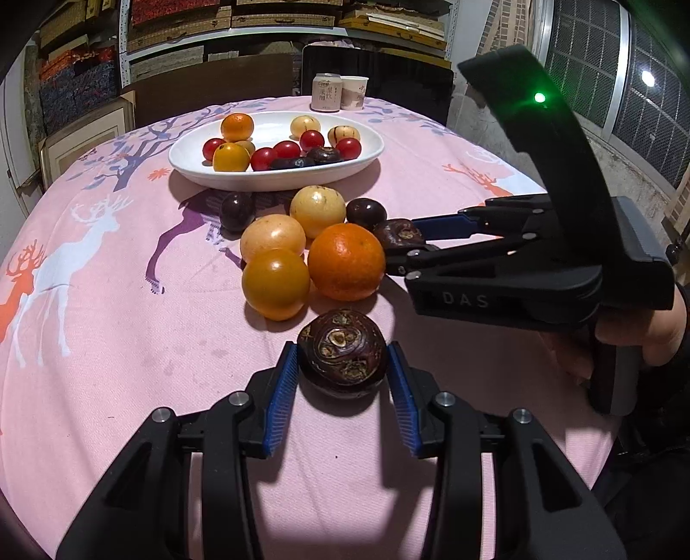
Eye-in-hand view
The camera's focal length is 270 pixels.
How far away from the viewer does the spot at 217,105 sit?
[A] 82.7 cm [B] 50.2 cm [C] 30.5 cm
[B] 50.2 cm
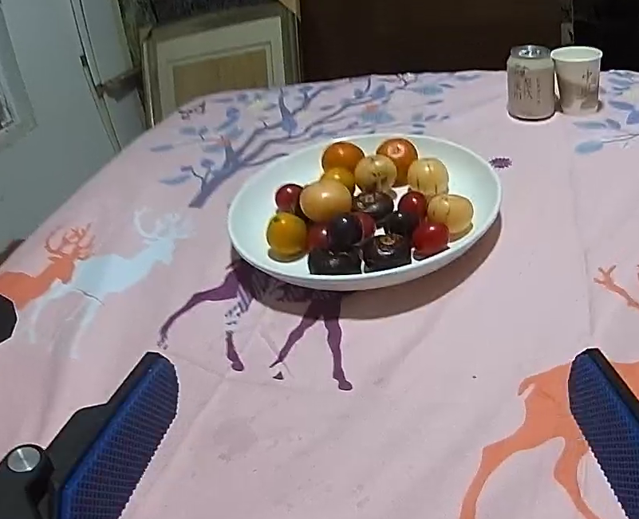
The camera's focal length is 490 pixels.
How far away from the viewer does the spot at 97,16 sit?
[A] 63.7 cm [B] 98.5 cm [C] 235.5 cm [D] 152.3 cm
[D] 152.3 cm
